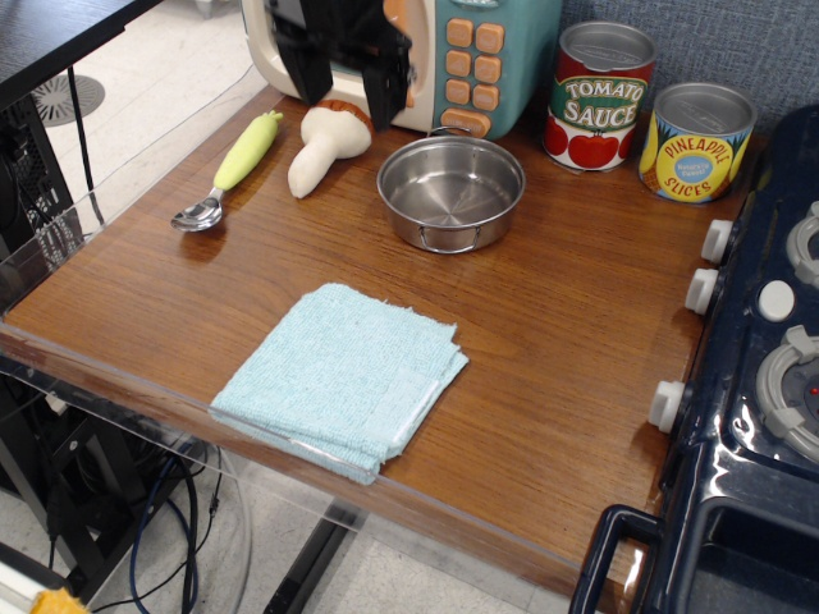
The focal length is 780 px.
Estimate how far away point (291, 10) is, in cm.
46.4
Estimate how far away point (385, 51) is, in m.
0.44
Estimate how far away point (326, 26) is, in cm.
44.0
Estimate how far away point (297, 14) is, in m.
0.46
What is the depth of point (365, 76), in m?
0.45
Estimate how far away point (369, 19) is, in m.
0.45
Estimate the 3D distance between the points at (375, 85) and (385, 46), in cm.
2.4
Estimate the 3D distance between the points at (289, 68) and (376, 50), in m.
0.07
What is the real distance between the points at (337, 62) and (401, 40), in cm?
5.1
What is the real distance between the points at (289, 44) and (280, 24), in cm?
1.6
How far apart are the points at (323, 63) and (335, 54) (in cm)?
4.0
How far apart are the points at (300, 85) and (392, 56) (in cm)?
7.7
